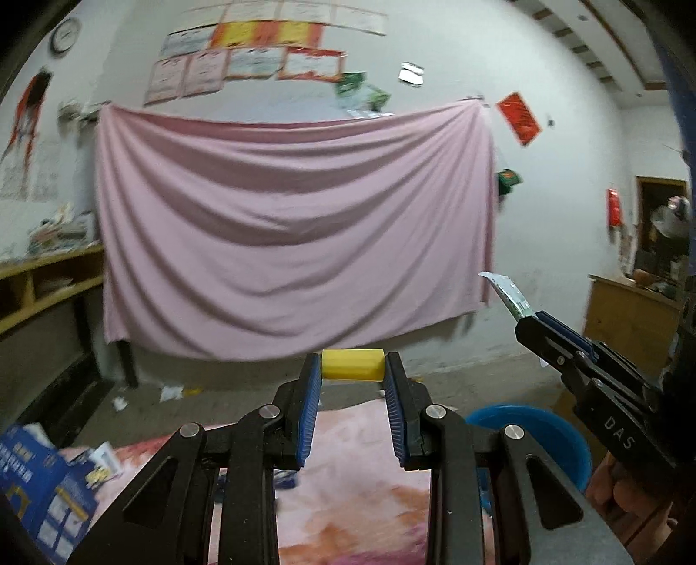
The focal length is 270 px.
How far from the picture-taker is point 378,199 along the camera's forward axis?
1.014m

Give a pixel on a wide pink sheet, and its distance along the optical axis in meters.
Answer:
[292, 226], 0.950 meters

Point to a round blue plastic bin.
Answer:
(561, 439)

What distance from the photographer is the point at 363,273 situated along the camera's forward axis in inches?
41.53

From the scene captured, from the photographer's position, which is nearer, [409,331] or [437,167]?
[437,167]

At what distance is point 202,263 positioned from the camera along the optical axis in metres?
0.876

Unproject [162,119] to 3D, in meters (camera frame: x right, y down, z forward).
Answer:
(-0.741, -0.690, 0.692)

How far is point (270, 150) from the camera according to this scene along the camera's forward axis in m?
0.855

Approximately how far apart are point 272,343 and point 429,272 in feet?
2.332

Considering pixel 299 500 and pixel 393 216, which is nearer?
pixel 299 500

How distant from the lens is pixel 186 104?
2.467 feet

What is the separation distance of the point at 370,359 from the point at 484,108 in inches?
59.76

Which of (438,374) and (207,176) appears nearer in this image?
(207,176)

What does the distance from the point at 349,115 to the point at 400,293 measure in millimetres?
792

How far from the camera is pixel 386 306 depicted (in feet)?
3.579

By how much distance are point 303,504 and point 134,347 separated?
119.7cm

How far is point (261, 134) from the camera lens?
2.733 feet

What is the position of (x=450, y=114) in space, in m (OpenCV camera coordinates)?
(0.484, -0.858, 1.002)

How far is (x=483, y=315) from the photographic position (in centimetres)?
133.9
